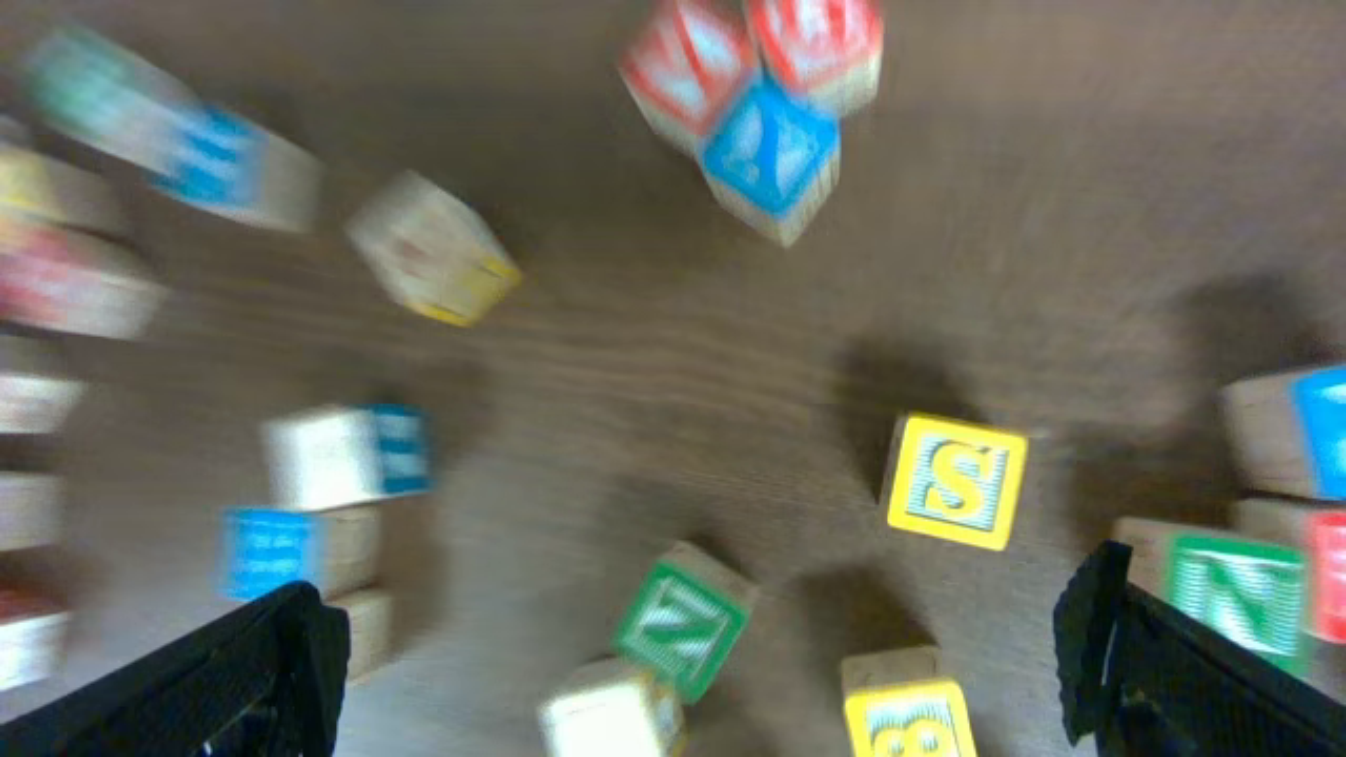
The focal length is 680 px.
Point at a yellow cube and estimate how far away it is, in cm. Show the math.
Position in the image: (955, 461)
Edge pixels: (889, 468), (1017, 494)
Size in pixels = sqrt((1017 - 889)^2 + (494 - 468)^2) = 131 px
Physical size: about 3.2 cm
Distance = focal length * physical size / size in pixels = 680 * 3.2 / 131 = 16.6 cm
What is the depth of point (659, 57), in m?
0.205
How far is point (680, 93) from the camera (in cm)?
20.3
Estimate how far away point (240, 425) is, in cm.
26.6
